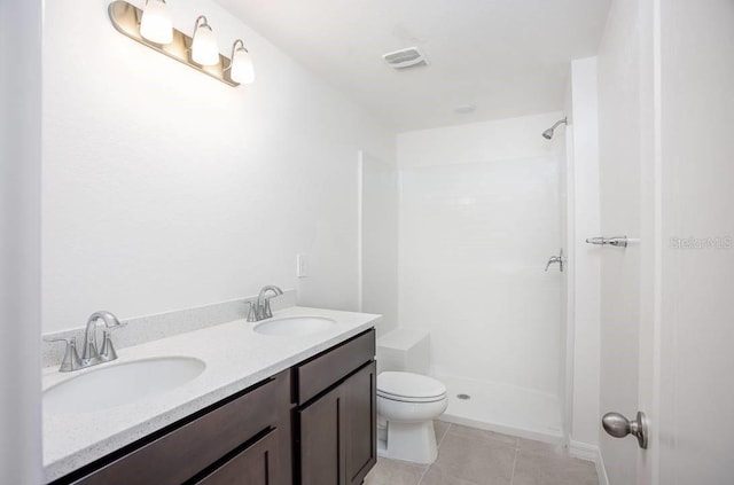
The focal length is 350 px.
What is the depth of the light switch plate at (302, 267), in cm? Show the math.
Endpoints: (301, 254), (301, 277)
Real size ≈ 14.1 cm
Size in the image = 277 - 254 = 23 px
Distance from the camera = focal length * real size / size in the image = 350 * 14.1 / 23 = 214.6 cm
